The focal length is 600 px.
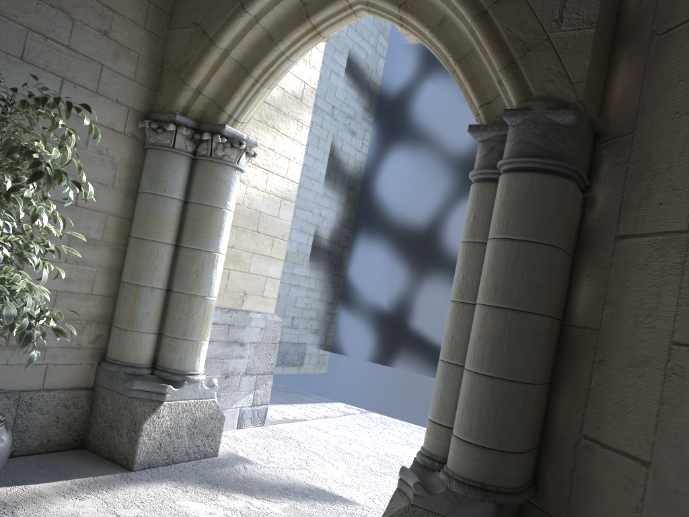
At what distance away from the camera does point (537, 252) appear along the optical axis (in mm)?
1969

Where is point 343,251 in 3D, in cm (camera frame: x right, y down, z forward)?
(-1, -27, 460)

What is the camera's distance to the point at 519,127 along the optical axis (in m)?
2.04

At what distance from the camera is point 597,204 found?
2.12 meters

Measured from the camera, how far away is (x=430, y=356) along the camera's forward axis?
4.13 m

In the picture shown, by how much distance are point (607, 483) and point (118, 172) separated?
2532mm

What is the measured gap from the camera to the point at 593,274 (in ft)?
6.81

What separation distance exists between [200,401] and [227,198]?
1066 mm

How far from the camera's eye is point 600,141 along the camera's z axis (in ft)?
7.15

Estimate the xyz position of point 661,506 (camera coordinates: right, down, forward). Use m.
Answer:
(0.86, 0.59, 1.61)

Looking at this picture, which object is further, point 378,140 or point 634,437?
point 378,140

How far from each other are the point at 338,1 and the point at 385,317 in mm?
2247

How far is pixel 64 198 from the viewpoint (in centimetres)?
230

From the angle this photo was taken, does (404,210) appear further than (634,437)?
Yes

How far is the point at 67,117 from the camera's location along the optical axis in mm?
2236

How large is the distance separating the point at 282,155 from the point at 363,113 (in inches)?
38.4

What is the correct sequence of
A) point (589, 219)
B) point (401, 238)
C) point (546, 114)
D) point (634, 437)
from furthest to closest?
point (401, 238) > point (589, 219) > point (546, 114) > point (634, 437)

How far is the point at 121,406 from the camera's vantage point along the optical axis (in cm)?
290

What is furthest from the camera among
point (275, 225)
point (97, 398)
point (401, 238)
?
point (401, 238)

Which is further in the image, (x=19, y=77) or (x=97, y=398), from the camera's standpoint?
(x=97, y=398)

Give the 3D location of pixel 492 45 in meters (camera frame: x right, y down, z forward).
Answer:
(0.53, -0.87, 2.14)

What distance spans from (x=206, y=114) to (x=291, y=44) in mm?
568

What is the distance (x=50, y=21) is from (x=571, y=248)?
2.36 m
